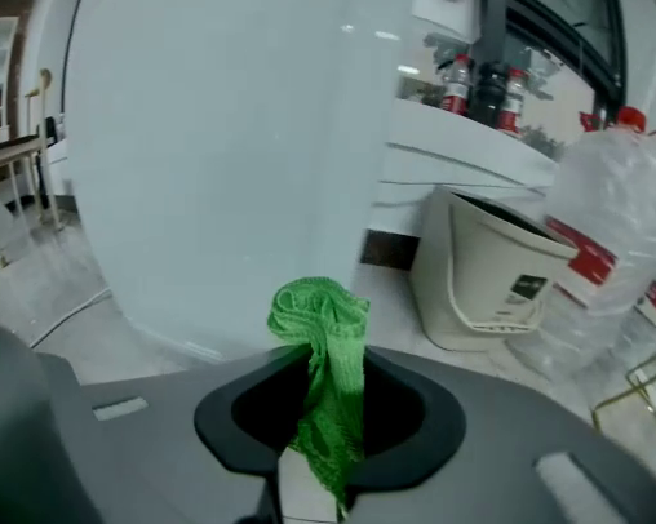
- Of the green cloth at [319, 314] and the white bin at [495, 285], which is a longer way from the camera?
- The white bin lies farther out.
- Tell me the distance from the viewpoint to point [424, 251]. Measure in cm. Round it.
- It's 36 centimeters away.
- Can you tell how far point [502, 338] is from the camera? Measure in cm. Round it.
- Approximately 24 centimeters.
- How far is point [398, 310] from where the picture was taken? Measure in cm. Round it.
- Depth: 36 centimeters.
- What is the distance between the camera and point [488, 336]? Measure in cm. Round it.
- I'd estimate 23 centimeters.
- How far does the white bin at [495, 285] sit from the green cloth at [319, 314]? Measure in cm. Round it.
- 23 centimeters
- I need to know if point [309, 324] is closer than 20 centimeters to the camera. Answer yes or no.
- yes
